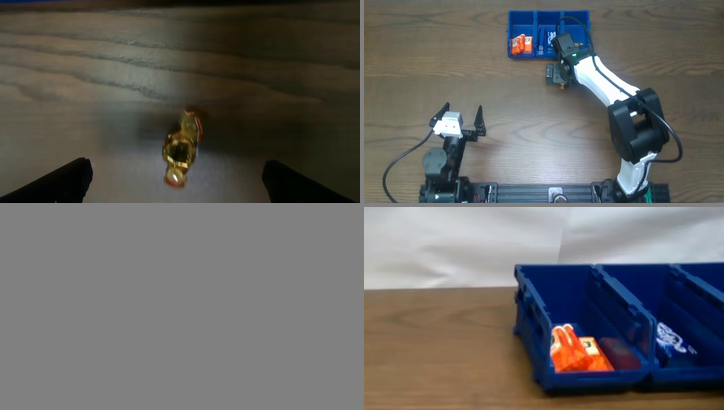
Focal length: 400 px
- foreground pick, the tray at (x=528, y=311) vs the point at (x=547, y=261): The tray at (x=528, y=311)
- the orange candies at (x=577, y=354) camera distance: 406 mm
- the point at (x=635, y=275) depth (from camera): 523 mm
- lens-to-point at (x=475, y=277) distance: 594 mm
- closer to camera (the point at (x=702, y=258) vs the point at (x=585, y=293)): The point at (x=585, y=293)
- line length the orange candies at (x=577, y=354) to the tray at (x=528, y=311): 68 mm
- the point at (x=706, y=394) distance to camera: 436 mm
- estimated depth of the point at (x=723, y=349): 439 mm
